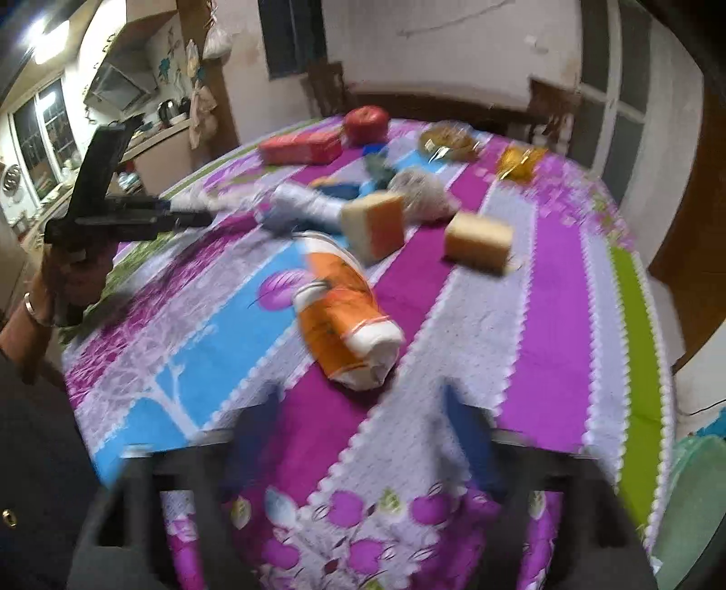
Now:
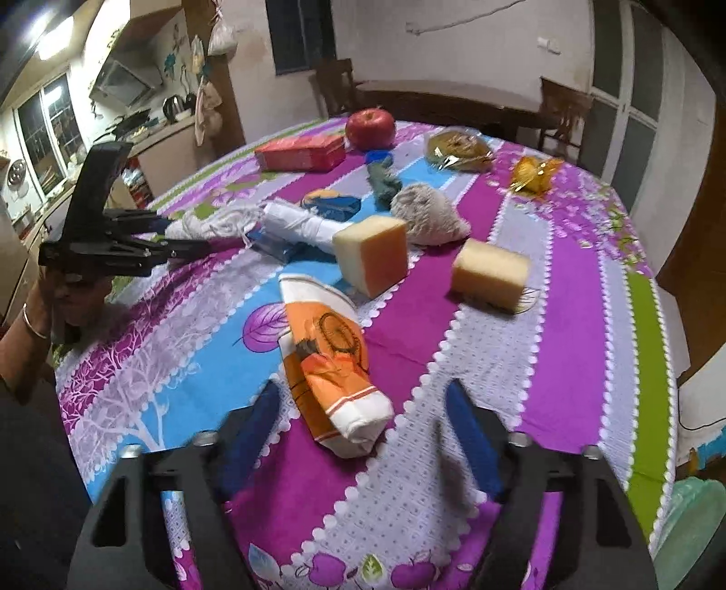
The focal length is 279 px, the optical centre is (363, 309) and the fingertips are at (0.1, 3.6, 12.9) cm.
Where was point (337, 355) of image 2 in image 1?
[353, 292]
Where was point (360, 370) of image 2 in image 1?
[373, 307]
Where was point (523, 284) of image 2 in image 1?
[510, 247]
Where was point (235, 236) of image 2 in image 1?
[247, 212]
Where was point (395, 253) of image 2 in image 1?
[396, 222]
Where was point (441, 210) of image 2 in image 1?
[435, 188]
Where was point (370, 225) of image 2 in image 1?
[374, 197]
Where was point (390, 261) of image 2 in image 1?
[392, 229]
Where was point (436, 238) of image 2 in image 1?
[430, 213]
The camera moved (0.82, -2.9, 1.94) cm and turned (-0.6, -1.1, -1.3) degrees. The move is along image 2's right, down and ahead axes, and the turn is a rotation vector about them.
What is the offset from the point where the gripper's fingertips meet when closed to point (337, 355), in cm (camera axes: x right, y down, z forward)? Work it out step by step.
Match in image 1: (353, 292)
Lens distortion: small
Corrected for the turn = (353, 292) rotated by (0.6, 1.1, 1.3) degrees = (359, 289)
Shift in y = 289 − 355 = -66 px
Pixels from centre = 289 − 309 = -20 px
Depth = (focal length × move down − pixels from centre × move ahead) ÷ shift = (279 × (-2.9) − (-20) × 1.94) ÷ (-66) = (-809.1 − (-38.8)) ÷ (-66) = -770.3 ÷ (-66) = 11.7 cm
Right of the camera = (x − centre x) × depth ÷ focal length = (337 − 363) × 11.7 ÷ 279 = -1.1 cm
Down from the camera = (y − centre y) × depth ÷ focal length = (355 − 309) × 11.7 ÷ 279 = 1.9 cm
From the fingertips = (right, down, depth) − fingertips = (-1.1, 1.9, 11.7) − (0.1, 3.6, 12.9) = (-1.2, -1.7, -1.2) cm
Between the fingers? no
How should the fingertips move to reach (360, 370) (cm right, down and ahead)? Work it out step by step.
Match in image 1: (373, 307)
Lens distortion: small
Corrected for the turn = (373, 307) rotated by (0.6, 1.1, 1.3) degrees = (378, 304)
Shift in y = 304 − 370 = -66 px
Pixels from centre = 304 − 309 = -5 px
Depth = (focal length × move down − pixels from centre × move ahead) ÷ shift = (279 × (-2.9) − (-5) × 1.94) ÷ (-66) = (-809.1 − (-9.7)) ÷ (-66) = -799.4 ÷ (-66) = 12.1 cm
Right of the camera = (x − centre x) × depth ÷ focal length = (360 − 363) × 12.1 ÷ 279 = -0.1 cm
Down from the camera = (y − centre y) × depth ÷ focal length = (370 − 309) × 12.1 ÷ 279 = 2.6 cm
From the fingertips = (right, down, depth) − fingertips = (-0.1, 2.6, 12.1) − (0.1, 3.6, 12.9) = (-0.2, -1.0, -0.8) cm
Between the fingers? maybe
